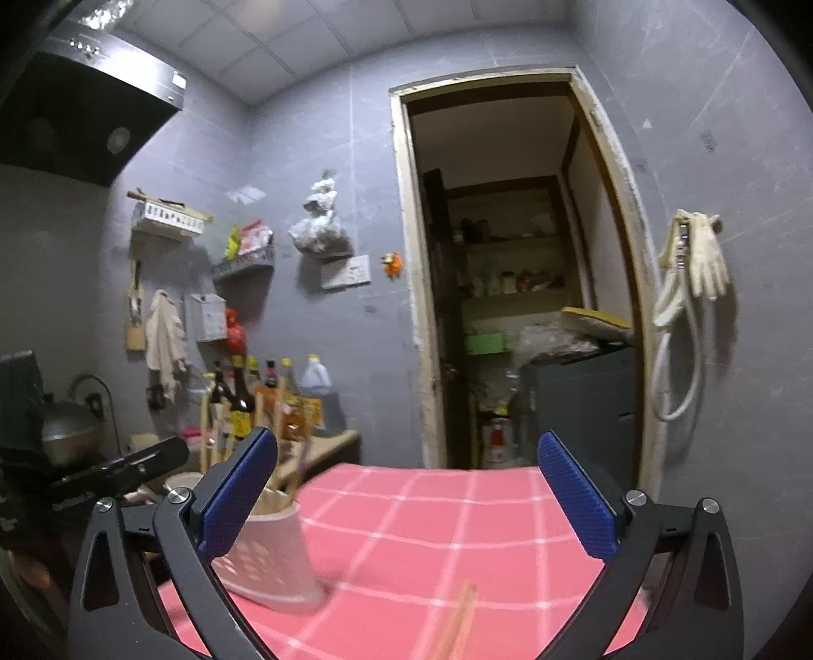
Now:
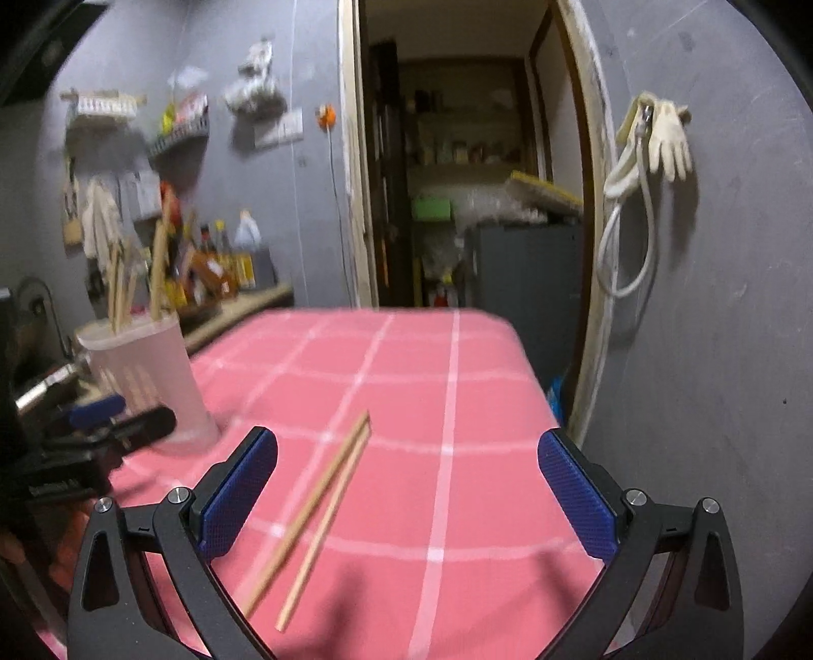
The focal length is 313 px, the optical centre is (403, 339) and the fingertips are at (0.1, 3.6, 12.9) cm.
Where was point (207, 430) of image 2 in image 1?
[315, 594]
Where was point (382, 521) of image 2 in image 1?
out of view
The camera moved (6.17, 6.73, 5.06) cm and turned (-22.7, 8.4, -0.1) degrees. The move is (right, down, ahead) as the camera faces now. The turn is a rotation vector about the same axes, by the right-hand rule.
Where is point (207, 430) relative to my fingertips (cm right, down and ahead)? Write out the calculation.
In image 1: (315, 594)
Lens distortion: too large to triangulate
Estimated depth ~ 25.3 cm
Right of the camera ~ -19.2 cm
Down from the camera ~ 8.9 cm
Offset = (right, down, depth) - fingertips = (-19.2, 8.9, 25.3) - (0.1, 3.6, 12.9) = (-19.3, 5.3, 12.4) cm
Is that point where the fingertips would close? no
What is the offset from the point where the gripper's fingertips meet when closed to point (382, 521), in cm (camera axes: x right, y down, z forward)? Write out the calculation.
In image 1: out of view, so can't triangulate
Estimated depth ~ 17.9 cm
Right of the camera ~ -1.4 cm
Down from the camera ~ 11.9 cm
Offset = (right, down, depth) - fingertips = (-1.4, 11.9, 17.9) - (0.1, 3.6, 12.9) = (-1.5, 8.3, 5.0) cm
Is that point where the fingertips would close? no
